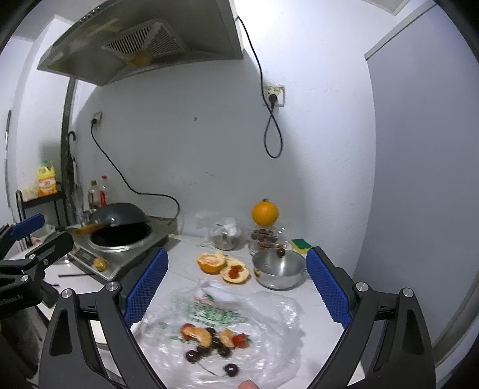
1. If a depth map placed the whole orange located at (265, 214) at the distance where the dark cherry located at (223, 350) really is, would the mapped distance for the whole orange located at (265, 214) be too low or too high?
too low
2. Which of the whole orange located at (265, 214) or the dark cherry located at (223, 350) could the wrist camera touch with a longer straight move?
the whole orange
